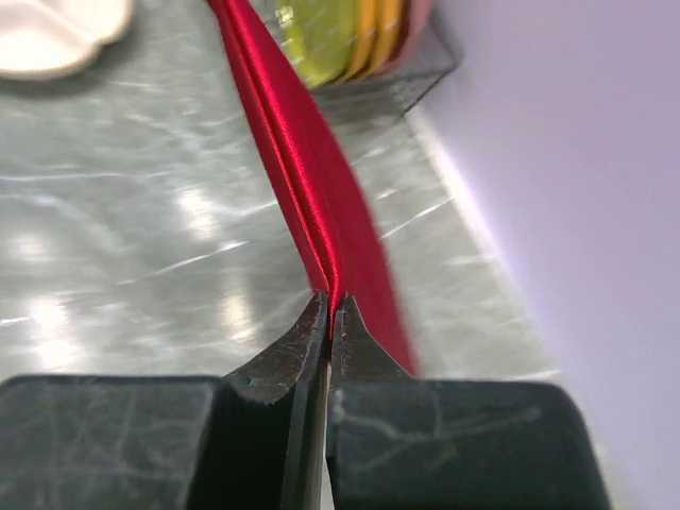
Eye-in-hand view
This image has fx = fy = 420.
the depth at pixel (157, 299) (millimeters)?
Approx. 412 mm

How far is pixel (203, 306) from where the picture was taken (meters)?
Approx. 0.419 m

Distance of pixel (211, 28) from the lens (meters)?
Approx. 0.542 m

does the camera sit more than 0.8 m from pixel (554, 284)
No

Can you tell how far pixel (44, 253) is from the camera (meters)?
Approx. 0.402 m

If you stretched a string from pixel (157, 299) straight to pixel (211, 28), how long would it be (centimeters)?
Approx. 36.4 cm

